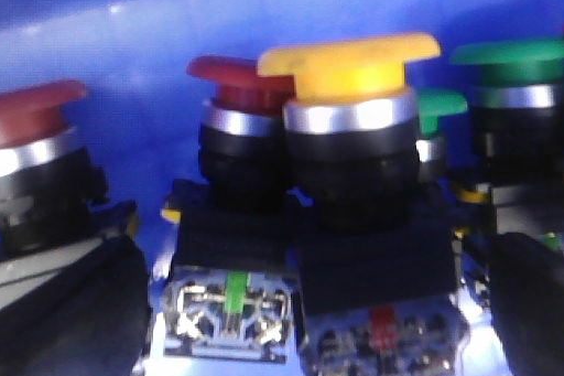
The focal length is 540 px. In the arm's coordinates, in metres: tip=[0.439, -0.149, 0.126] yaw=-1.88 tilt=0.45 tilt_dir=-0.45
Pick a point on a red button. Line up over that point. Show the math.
Red button: at (10, 119)
Going straight down, the gripper lands at: (313, 304)
Offset right in the image ≈ -0.070 m
Offset up in the image ≈ 0.039 m
Image right, in the arm's axes = (cos(yaw), sin(yaw)) = (cos(-1.88), sin(-1.88)) = (-0.304, -0.953)
Image up, in the arm's axes = (-sin(yaw), cos(yaw)) = (0.953, -0.304)
Move = offset right · image right + offset up · image up = -0.070 · (-0.304, -0.953) + 0.039 · (0.953, -0.304) = (0.058, 0.055) m
New position = tip + move = (0.439, -0.149) + (0.058, 0.055) = (0.497, -0.094) m
Length of the move = √(0.058² + 0.055²) = 0.080 m
Lined up to begin with (within 0.02 m)? 0.080 ≥ 0.02, so no
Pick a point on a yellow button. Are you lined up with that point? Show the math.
Yellow button: at (357, 70)
Going straight down, the gripper lands at: (313, 304)
Offset right in the image ≈ 0.008 m
Offset up in the image ≈ 0.051 m
Image right, in the arm's axes = (cos(yaw), sin(yaw)) = (cos(-1.88), sin(-1.88)) = (-0.304, -0.953)
Image up, in the arm's axes = (-sin(yaw), cos(yaw)) = (0.953, -0.304)
Move = offset right · image right + offset up · image up = 0.008 · (-0.304, -0.953) + 0.051 · (0.953, -0.304) = (0.046, -0.023) m
New position = tip + move = (0.439, -0.149) + (0.046, -0.023) = (0.485, -0.172) m
Length of the move = √(0.046² + (-0.023)²) = 0.051 m
Lined up (within 0.02 m)? 0.051 ≥ 0.02, so no
